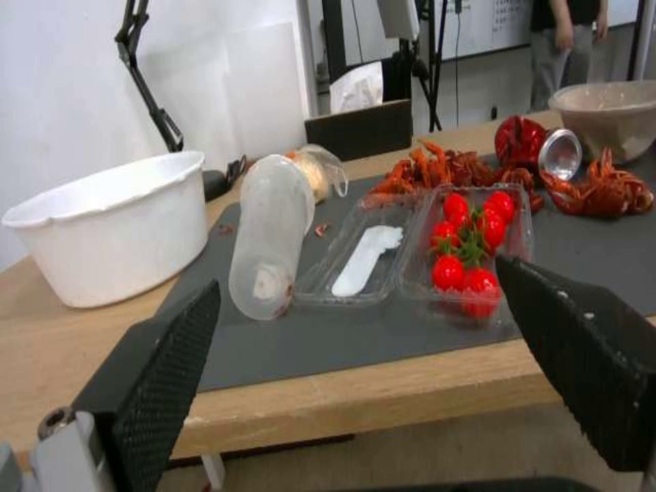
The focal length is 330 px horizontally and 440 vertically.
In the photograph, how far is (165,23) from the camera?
0.75 metres

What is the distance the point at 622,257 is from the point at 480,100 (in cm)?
270.1

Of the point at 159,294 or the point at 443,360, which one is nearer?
the point at 443,360

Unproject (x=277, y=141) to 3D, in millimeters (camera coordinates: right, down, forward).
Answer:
(-120, -195, 794)

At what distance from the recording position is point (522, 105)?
8.769ft

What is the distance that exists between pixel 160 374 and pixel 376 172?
0.59 m

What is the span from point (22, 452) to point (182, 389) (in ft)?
0.80

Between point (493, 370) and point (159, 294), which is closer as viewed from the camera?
point (493, 370)

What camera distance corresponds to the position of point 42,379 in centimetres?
30.1

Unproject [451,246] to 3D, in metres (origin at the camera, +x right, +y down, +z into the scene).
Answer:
(0.118, -0.004, 0.322)

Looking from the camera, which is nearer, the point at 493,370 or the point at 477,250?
the point at 493,370

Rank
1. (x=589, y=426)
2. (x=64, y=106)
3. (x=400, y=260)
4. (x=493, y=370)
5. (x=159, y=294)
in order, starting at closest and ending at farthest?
(x=589, y=426) < (x=493, y=370) < (x=400, y=260) < (x=159, y=294) < (x=64, y=106)

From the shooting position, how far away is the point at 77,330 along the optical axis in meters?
0.36

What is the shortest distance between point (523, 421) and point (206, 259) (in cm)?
115.7

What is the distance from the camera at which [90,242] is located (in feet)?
1.14

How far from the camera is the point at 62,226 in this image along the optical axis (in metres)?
0.34

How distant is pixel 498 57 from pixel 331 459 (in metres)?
2.54

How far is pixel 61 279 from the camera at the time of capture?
1.208ft

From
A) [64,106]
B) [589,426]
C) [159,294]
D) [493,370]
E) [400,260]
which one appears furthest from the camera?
[64,106]

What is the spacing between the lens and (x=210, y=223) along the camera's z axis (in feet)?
1.84

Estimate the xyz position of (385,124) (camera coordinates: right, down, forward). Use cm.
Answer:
(12.1, -20.4, 71.4)

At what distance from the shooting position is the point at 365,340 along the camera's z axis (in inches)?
10.55

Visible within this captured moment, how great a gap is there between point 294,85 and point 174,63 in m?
0.29
